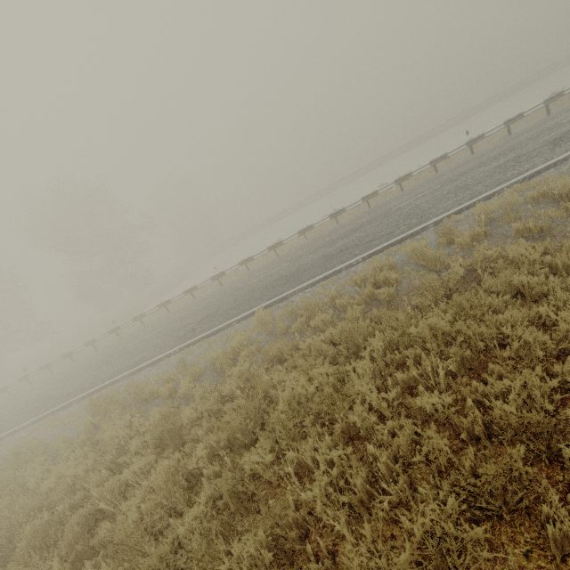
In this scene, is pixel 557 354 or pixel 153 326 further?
pixel 153 326

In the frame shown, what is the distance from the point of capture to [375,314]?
5.99 meters

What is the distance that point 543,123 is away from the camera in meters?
13.2

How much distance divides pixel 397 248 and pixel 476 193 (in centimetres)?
340

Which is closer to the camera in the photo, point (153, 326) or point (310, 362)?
point (310, 362)

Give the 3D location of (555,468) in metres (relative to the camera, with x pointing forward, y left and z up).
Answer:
(2.69, -2.55, -1.74)

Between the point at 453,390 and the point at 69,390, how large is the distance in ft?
50.5

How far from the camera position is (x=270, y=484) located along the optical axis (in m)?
4.05

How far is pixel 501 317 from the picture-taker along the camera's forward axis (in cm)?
418

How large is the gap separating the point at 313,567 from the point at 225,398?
3.78 metres

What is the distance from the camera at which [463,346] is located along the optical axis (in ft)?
13.3

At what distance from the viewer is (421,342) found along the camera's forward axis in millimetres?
4734

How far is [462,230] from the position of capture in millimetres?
7910

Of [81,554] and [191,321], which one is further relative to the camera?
[191,321]

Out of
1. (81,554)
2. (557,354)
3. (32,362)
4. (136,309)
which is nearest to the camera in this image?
(557,354)

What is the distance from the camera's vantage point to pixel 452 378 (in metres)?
4.12

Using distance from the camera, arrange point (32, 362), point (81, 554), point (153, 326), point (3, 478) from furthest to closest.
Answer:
1. point (32, 362)
2. point (153, 326)
3. point (3, 478)
4. point (81, 554)
